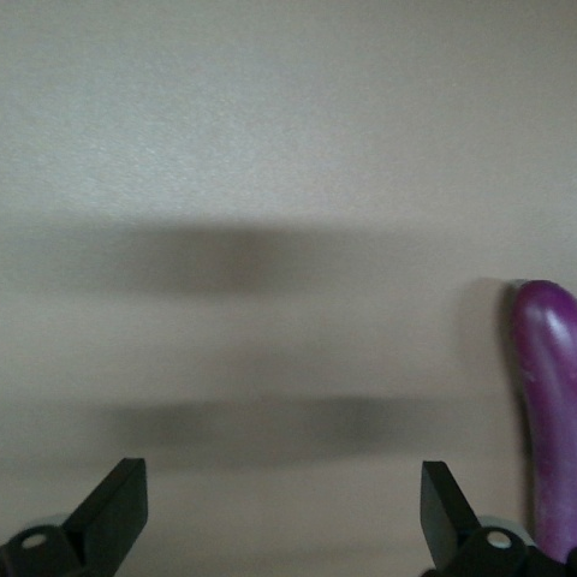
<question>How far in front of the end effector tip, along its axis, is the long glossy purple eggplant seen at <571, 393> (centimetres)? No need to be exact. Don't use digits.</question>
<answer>Four centimetres</answer>
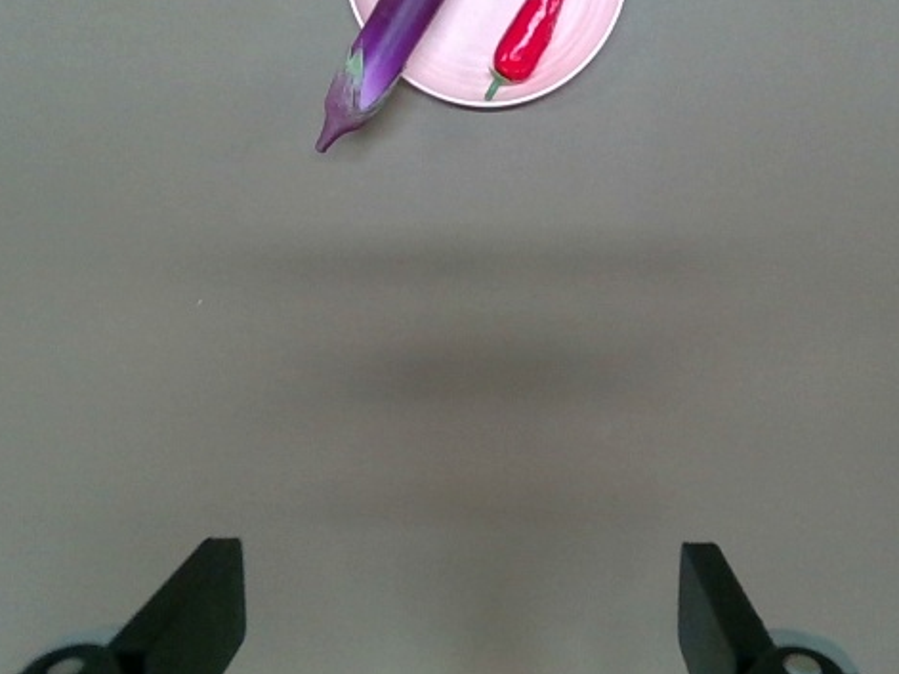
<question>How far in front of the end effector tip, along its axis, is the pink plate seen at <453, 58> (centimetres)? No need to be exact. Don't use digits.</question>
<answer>Thirty-nine centimetres</answer>
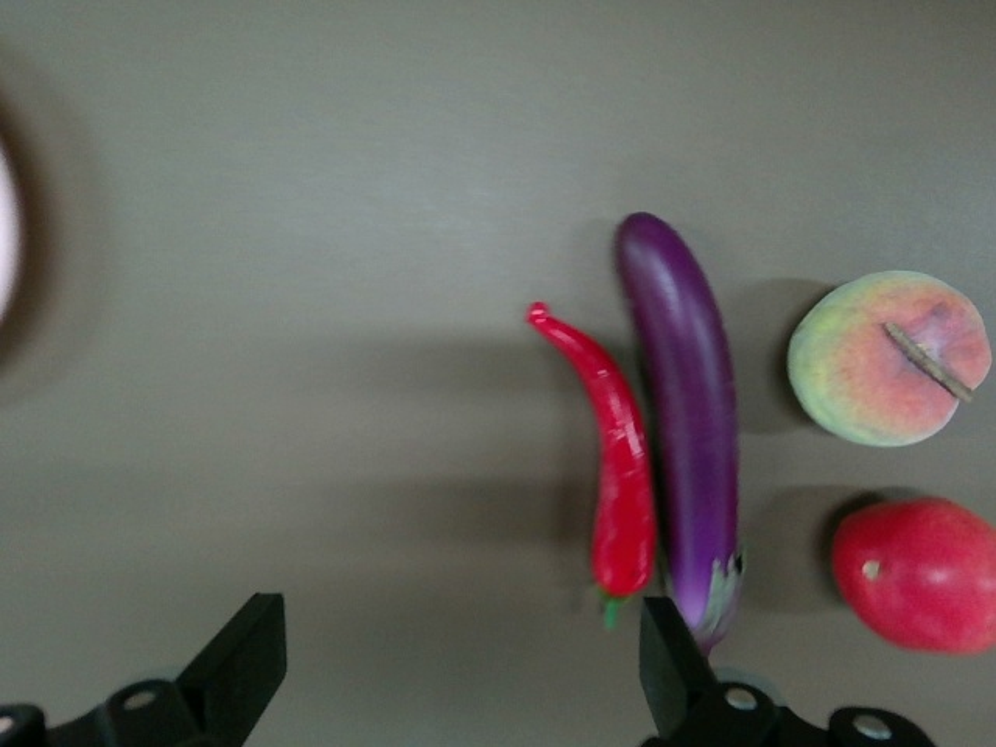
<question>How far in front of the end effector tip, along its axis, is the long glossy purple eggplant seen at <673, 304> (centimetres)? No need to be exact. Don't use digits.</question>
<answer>Twelve centimetres</answer>
